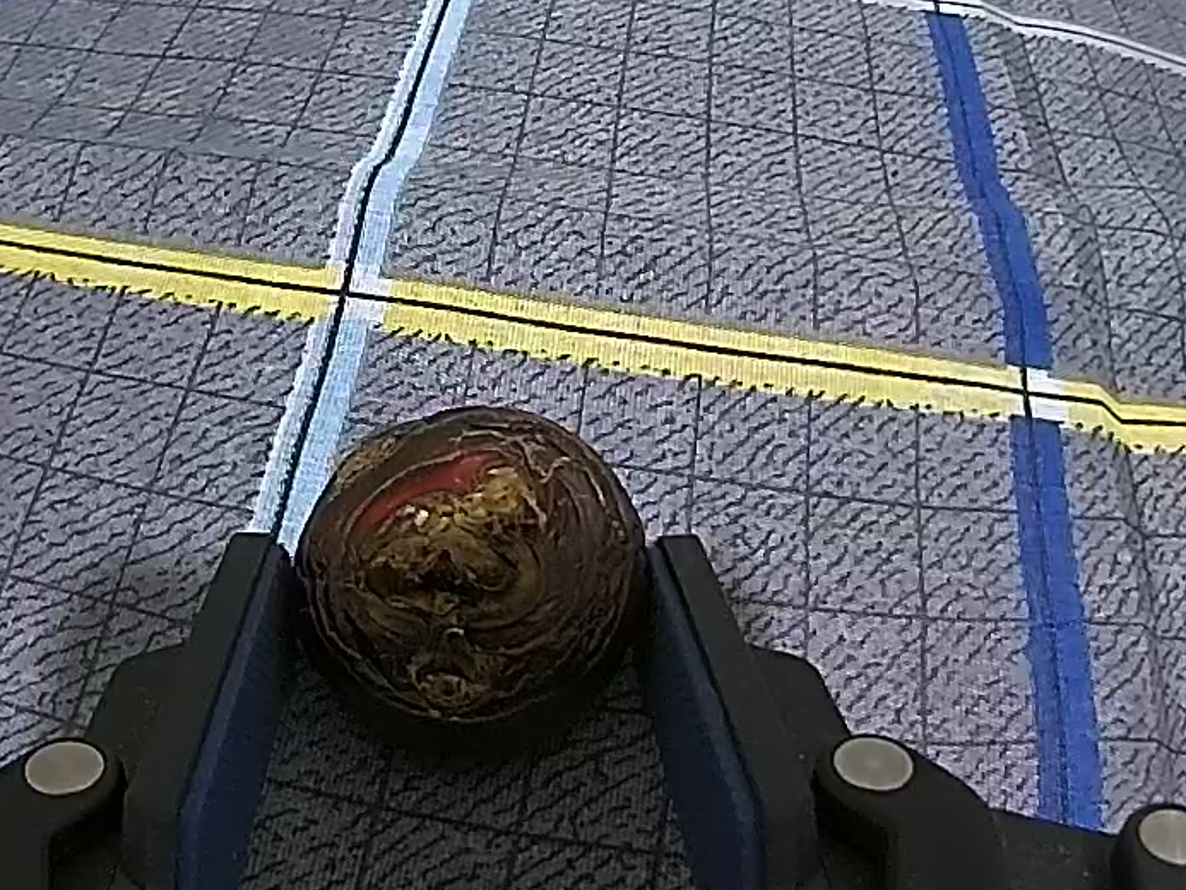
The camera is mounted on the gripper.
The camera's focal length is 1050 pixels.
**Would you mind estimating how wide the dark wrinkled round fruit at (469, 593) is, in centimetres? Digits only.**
3.7

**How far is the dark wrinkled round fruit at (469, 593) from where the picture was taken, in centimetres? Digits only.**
10.3

